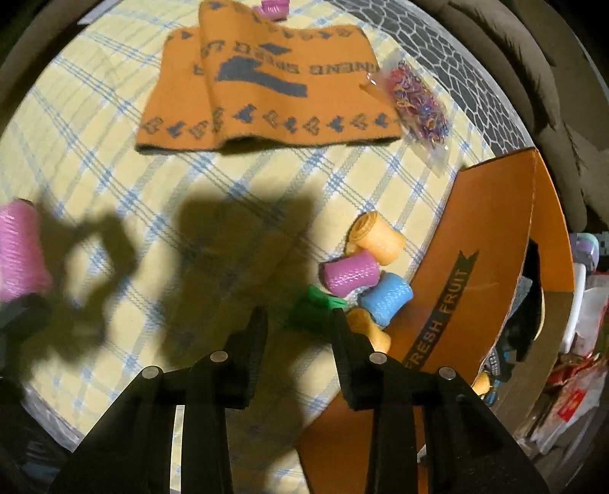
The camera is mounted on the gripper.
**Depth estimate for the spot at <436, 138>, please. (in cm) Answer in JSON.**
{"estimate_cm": 15.3}

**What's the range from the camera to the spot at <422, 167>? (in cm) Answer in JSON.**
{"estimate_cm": 16.9}

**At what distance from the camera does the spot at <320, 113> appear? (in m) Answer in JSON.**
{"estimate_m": 0.135}

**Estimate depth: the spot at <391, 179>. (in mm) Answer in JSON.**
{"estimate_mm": 162}

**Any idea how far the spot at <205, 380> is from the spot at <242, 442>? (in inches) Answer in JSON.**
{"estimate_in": 5.3}

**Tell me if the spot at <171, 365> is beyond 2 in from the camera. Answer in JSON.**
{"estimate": true}

